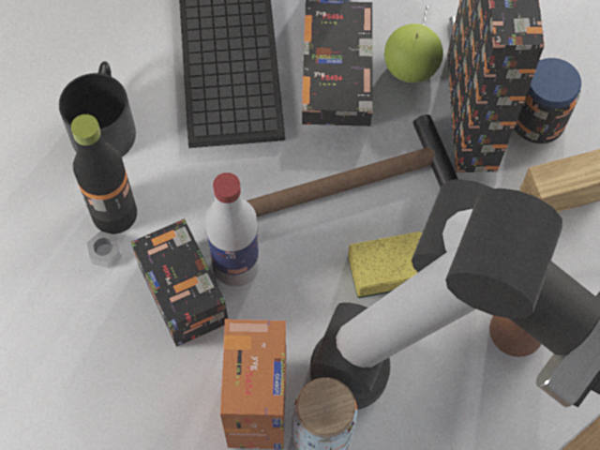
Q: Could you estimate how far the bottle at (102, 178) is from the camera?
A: 1.30 m
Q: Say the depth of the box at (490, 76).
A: 1.25 m
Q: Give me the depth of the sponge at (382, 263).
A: 1.38 m
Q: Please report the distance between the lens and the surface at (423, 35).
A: 1.47 m
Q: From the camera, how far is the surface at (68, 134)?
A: 1.44 m
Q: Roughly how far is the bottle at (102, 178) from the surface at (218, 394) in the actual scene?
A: 0.30 m
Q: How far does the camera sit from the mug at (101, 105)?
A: 1.50 m
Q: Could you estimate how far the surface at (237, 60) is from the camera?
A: 1.52 m
